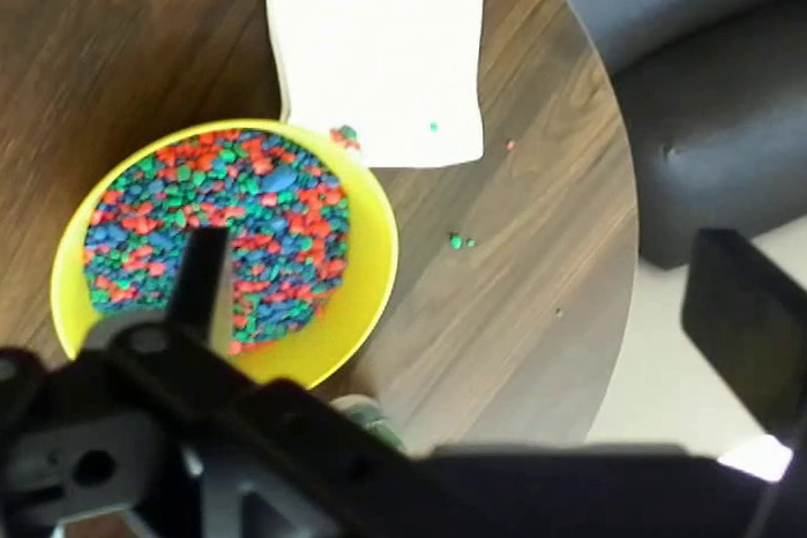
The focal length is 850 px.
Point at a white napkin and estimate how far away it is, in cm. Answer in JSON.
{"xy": [376, 23], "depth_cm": 45.4}
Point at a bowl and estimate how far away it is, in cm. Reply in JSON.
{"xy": [315, 350], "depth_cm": 47.3}
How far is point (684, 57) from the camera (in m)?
1.311
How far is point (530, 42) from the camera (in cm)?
49.2
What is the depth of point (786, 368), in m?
0.128
